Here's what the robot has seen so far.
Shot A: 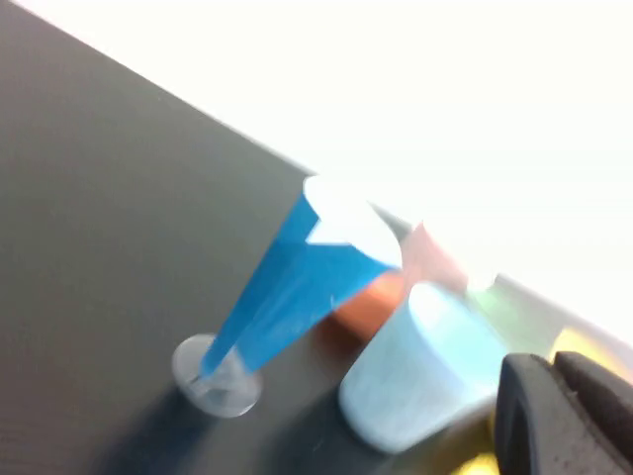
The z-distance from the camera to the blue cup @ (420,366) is 34.2 cm.
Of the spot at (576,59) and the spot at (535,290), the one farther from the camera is the spot at (535,290).
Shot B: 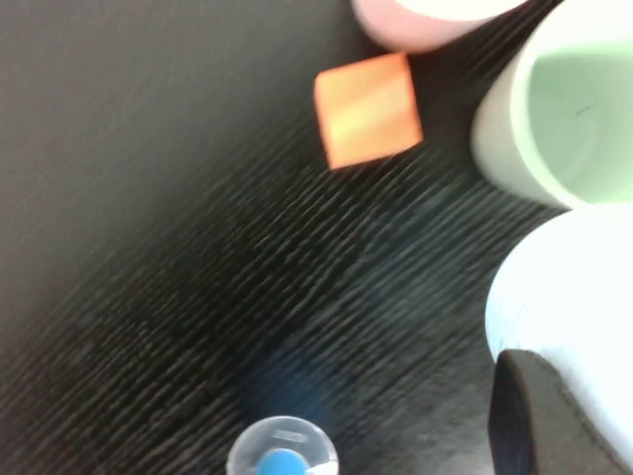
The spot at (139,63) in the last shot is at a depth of 29.8 cm.
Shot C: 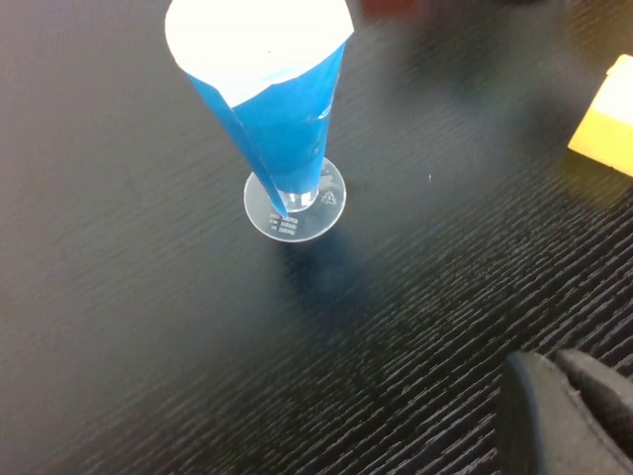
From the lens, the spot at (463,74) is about 33.8 cm away.
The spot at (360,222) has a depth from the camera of 30.3 cm.
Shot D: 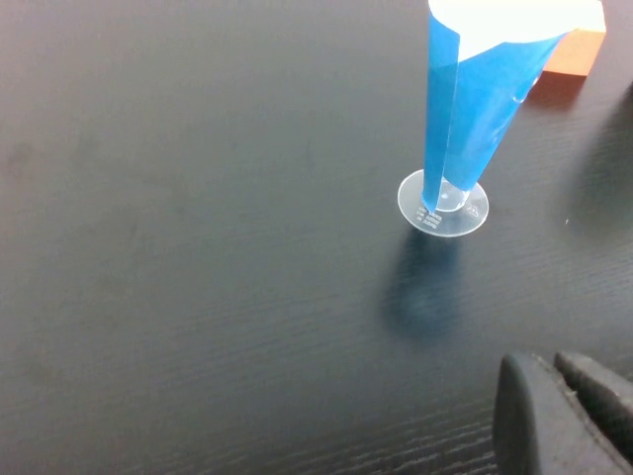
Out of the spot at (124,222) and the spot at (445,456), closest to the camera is the spot at (445,456).
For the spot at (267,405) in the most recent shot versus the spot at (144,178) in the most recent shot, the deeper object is the spot at (144,178) in the most recent shot.
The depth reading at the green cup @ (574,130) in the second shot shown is 29.7 cm.
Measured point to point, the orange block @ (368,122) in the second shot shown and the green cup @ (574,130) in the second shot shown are 10.3 cm apart.
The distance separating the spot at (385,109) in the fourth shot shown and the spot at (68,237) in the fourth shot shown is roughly 21.4 cm.
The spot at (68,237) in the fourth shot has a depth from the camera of 33.1 cm.
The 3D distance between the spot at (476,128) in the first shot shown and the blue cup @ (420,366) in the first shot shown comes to 40.9 cm.
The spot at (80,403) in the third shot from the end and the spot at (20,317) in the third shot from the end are 5.2 cm apart.
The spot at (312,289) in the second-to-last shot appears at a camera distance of 29.0 cm.
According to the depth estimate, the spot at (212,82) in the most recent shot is 41.9 cm from the camera.
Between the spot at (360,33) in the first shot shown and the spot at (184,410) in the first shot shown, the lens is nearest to the spot at (184,410) in the first shot shown.
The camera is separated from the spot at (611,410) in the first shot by 8.9 cm.
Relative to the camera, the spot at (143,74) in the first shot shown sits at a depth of 60.3 cm.
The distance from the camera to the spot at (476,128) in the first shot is 67.9 cm.
